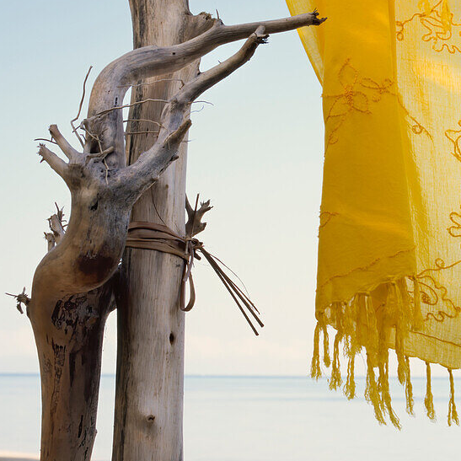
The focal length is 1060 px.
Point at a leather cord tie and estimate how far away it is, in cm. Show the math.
Pixel: (189, 258)
Edges: (132, 221), (262, 322)
Size in pixels = sqrt((262 - 132)^2 + (322 - 221)^2) = 165 px
Actual size ≈ 24.4 cm
Depth = focal length * actual size / size in pixels = 1060 * 24.4 / 165 = 156.8 cm
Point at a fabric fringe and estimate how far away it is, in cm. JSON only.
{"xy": [392, 344], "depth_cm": 145.0}
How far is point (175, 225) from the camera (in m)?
1.59
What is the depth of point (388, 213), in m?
1.45
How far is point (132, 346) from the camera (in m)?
1.52
